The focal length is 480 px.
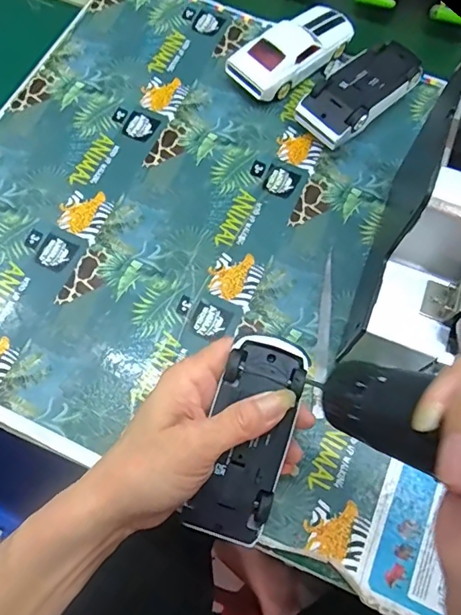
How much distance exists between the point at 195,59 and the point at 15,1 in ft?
0.668

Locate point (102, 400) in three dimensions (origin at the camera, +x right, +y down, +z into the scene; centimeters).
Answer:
(-9.5, 6.9, 35.6)

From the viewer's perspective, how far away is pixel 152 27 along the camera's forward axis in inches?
19.23

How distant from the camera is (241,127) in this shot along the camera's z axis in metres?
0.448

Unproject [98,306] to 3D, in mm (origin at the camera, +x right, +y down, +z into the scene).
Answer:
(-105, -1, 383)

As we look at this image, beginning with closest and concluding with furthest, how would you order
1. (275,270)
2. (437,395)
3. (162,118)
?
(437,395) < (275,270) < (162,118)

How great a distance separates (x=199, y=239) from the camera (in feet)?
1.328

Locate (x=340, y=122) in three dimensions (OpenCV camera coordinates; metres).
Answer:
(0.095, -0.160, 0.415)

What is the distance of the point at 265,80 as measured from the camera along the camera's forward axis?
43.0 cm

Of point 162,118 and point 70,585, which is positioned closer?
point 70,585

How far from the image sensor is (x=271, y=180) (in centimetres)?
42.8

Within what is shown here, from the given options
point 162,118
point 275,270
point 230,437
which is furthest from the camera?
point 162,118

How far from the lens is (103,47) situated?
0.479m

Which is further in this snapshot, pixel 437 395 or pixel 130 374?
pixel 130 374

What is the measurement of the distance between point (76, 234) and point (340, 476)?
284 mm

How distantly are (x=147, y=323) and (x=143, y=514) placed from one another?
0.491ft

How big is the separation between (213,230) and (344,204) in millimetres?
118

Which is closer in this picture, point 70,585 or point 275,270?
point 70,585

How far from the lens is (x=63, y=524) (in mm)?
269

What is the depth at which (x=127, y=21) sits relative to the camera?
0.492 meters

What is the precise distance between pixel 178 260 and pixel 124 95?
185 mm

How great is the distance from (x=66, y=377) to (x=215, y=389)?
0.425ft

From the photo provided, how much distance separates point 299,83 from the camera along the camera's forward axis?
457 millimetres
